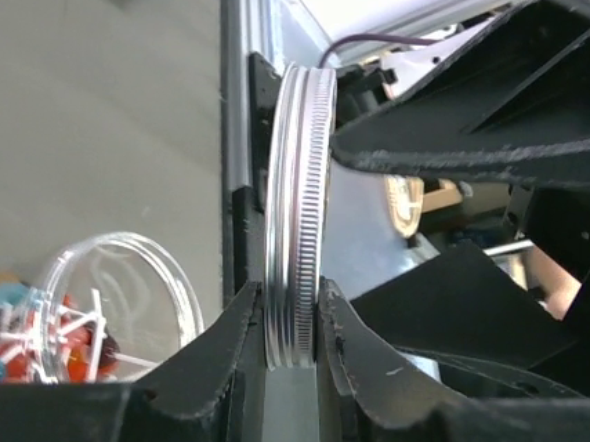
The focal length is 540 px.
Input: The point at x=22, y=35 or the round metal lid @ x=299, y=209: which one is farther away from the camera?
Output: point at x=22, y=35
Input: What's the depth of the point at x=547, y=173 in this frame, in metres?
Output: 0.138
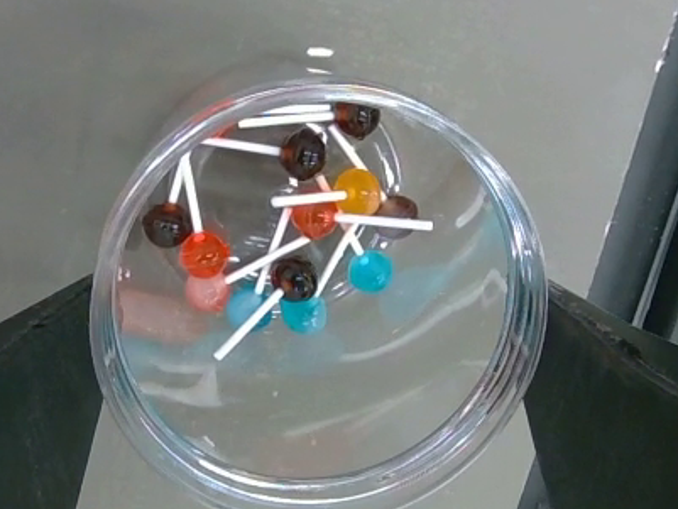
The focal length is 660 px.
Input: What's the depth of the point at x=448, y=308 in this frame, in metres?
Output: 0.223
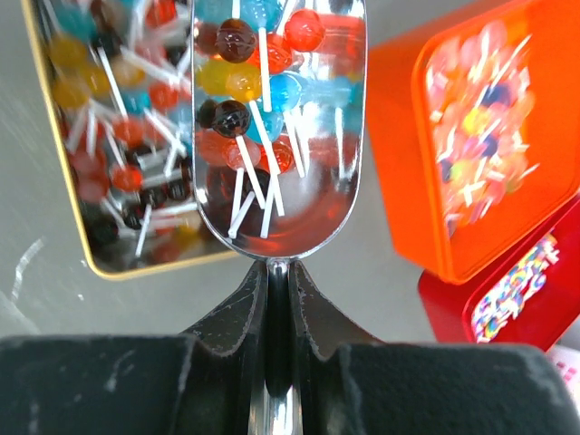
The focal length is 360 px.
Input: What's the depth of the shiny metal scoop @ x=313, y=232 in this frame, in metres?
Output: 0.137
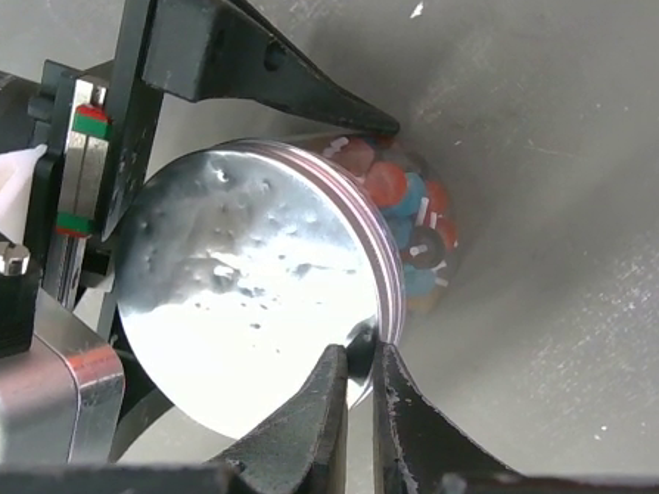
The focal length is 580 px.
Input: What's the depth of the round silver lid @ x=251, y=291 in this frame, in metres?
Output: 0.157
